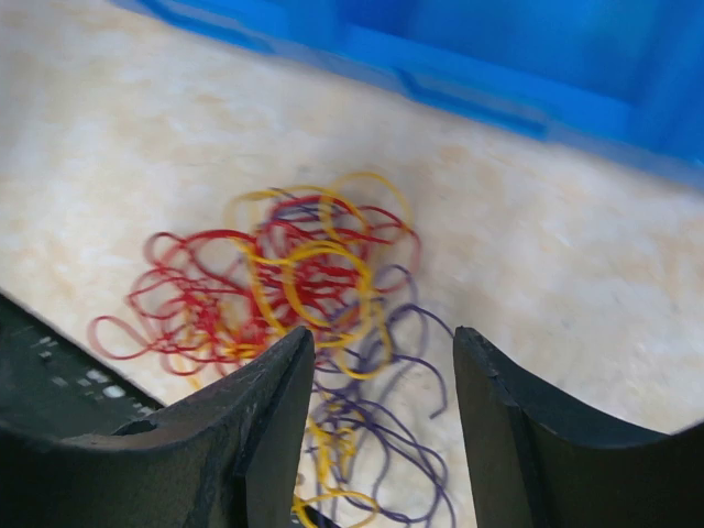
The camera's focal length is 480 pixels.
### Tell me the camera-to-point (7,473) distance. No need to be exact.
4 cm.

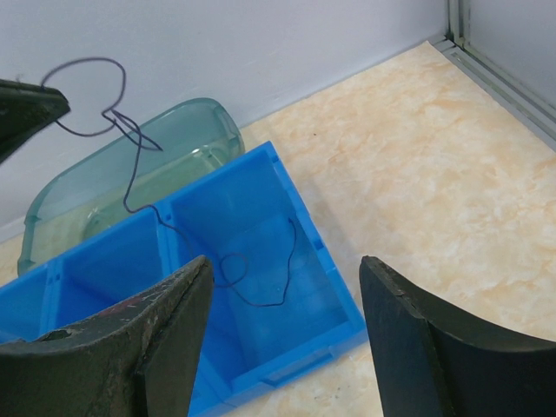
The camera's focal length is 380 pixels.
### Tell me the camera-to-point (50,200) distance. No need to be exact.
66 cm.

